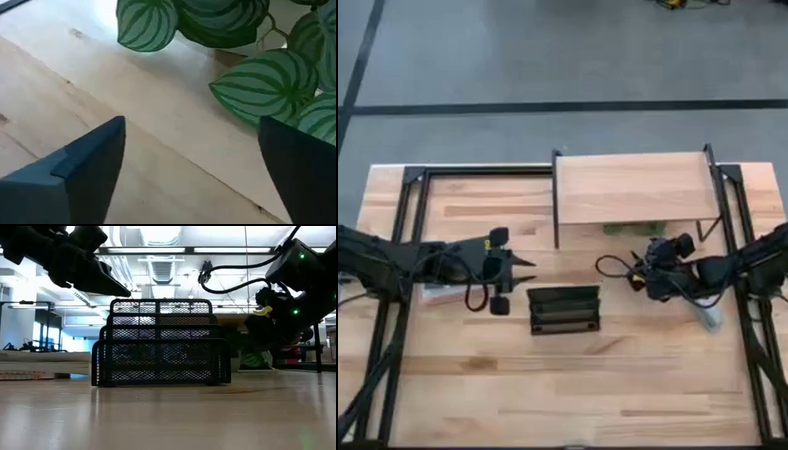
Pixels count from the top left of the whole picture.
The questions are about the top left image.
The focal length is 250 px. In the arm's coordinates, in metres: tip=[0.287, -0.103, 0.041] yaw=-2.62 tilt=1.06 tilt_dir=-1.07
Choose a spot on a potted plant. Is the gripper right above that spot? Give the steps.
Potted plant: pixel (259, 40)
Where the gripper would land: (189, 173)
Error right in the picture ≈ 0.040 m
Error up in the picture ≈ 0.062 m
Picture right, in the arm's axes = (cos(yaw), sin(yaw)) = (cos(-2.62), sin(-2.62)) = (-0.867, -0.498)
Picture up, in the arm's axes = (-sin(yaw), cos(yaw)) = (0.498, -0.867)
Move = error right × picture right + error up × picture up = 0.040 × (-0.867, -0.498) + 0.062 × (0.498, -0.867) = (-0.004, -0.074) m
New position = tip + move = (0.287, -0.103) + (-0.004, -0.074) = (0.283, -0.177) m
Length of the move = √((-0.004)² + (-0.074)²) = 0.074 m
Lined up (within 0.02 m)? 0.074 ≥ 0.02, so no
